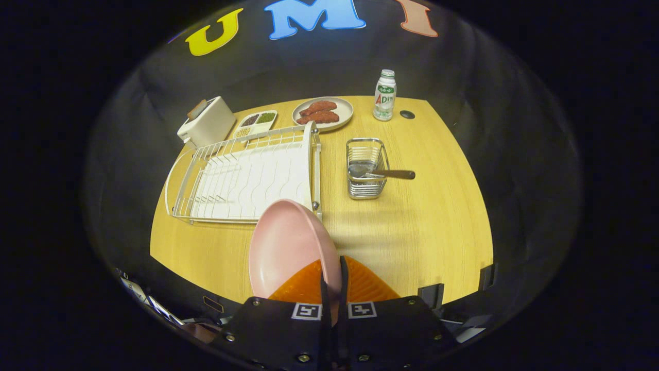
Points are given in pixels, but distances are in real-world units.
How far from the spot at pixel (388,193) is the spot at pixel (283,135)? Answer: about 0.367 m
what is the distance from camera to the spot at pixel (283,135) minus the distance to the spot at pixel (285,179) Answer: about 0.086 m
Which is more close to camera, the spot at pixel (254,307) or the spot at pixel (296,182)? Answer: the spot at pixel (254,307)
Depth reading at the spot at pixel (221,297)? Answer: about 0.250 m
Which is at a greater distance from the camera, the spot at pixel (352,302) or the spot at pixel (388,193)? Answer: the spot at pixel (388,193)
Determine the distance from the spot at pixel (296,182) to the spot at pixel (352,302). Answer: about 0.344 m
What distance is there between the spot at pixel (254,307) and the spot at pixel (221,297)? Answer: about 0.371 m
